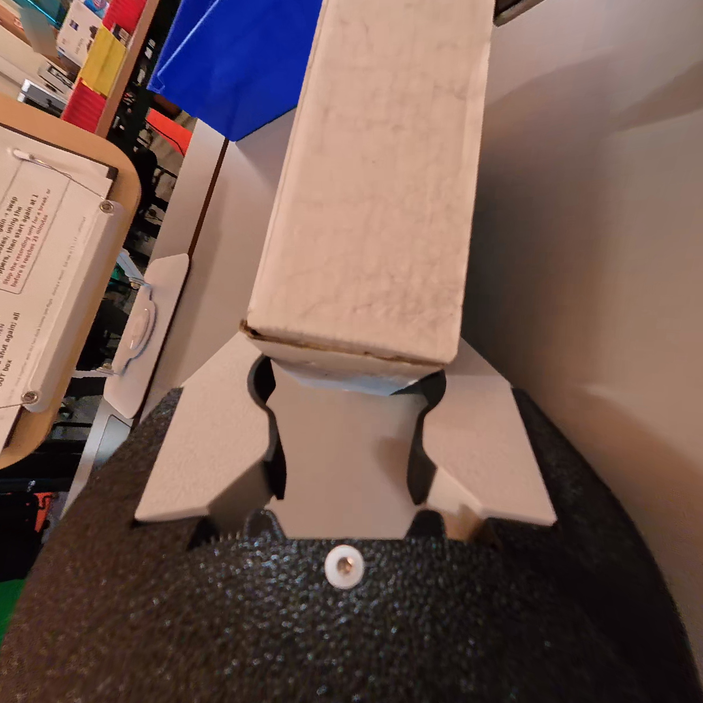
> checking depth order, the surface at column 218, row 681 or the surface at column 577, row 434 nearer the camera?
The surface at column 218, row 681 is the nearer one.
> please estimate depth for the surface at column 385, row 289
0.078 m.
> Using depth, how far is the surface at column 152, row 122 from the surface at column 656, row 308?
I get 3.804 m.
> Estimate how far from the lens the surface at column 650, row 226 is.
Somewhere near 0.126 m.
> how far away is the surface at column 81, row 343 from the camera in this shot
Maybe 0.310 m.
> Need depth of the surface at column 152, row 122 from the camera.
It's roughly 2.749 m from the lens.
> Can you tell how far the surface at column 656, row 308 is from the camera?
Roughly 0.119 m.
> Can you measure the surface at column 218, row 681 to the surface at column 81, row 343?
Straight line: 0.373 m.
